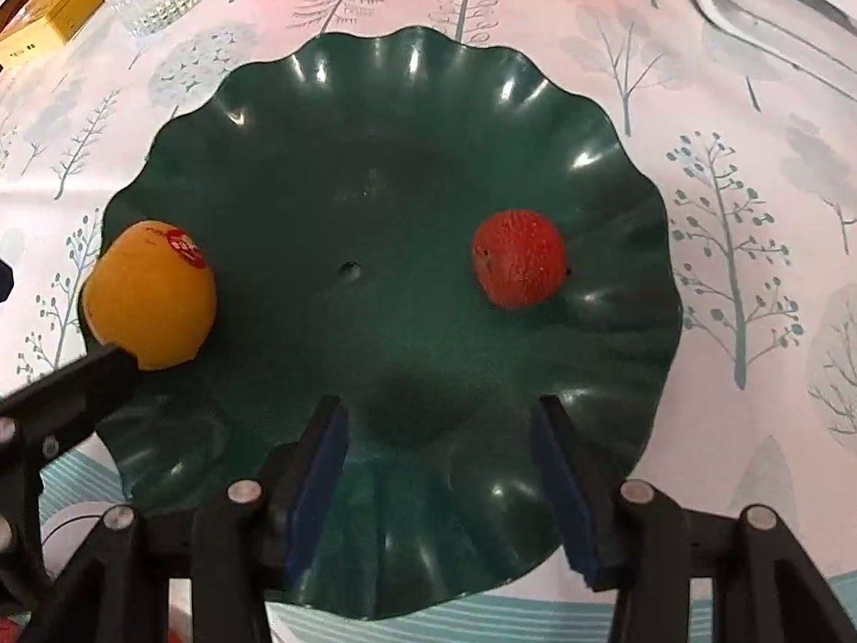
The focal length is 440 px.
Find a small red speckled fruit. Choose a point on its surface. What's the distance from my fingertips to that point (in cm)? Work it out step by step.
Where the fingertips would meet: pixel (442, 411), depth ≈ 12.9 cm
Small red speckled fruit: pixel (519, 253), depth ≈ 13.7 cm
Ahead = object depth - fingertip depth = 13.7 - 12.9 = 0.8 cm
Right of the fingertips ≈ 2.4 cm
Down from the fingertips ≈ -4.8 cm
Total distance = sqrt(ahead^2 + right^2 + down^2) = sqrt(0.8^2 + 2.4^2 + (-4.8)^2) = 5.4 cm
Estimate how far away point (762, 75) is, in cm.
21.0
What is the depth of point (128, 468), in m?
0.128
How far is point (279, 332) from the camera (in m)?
0.161
